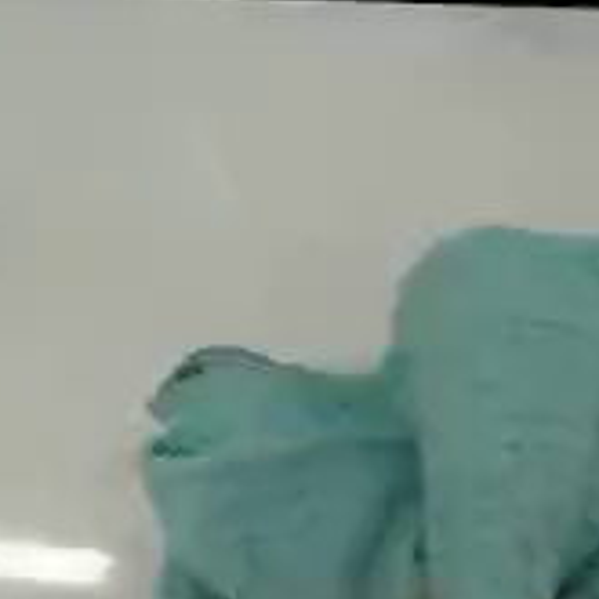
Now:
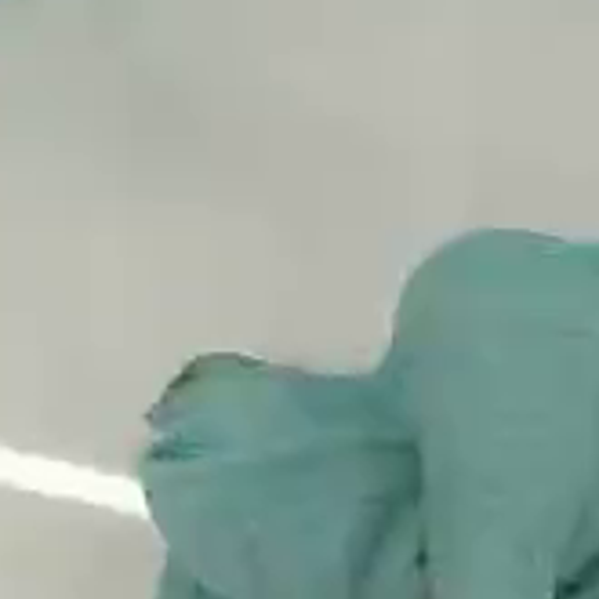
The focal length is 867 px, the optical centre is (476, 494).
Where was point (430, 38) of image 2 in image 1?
[76, 115]
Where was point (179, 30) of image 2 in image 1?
out of view
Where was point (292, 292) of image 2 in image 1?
out of view
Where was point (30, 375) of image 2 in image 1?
out of view
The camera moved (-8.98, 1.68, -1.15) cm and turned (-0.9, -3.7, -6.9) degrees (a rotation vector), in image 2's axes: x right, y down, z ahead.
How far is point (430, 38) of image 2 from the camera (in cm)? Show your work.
Same point in image 1: (76, 115)
Lens distortion: small
Corrected for the turn = (76, 115) rotated by (0.9, 3.7, 6.9) degrees = (187, 67)
Disparity in x = 187 - 430 = -243 px
Pixels from centre = 187 - 476 = -289 px
Depth = (focal length * move right - pixels from centre * move ahead) / disparity = (867 * (-8.98) - (-289) * (-1.15)) / (-243) = (-7785.66 - 332.35) / (-243) = -8118.01 / (-243) = 33.4 cm
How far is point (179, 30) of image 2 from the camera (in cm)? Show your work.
Same point in image 1: out of view, so can't triangulate
Depth by eye: about 33.4 cm
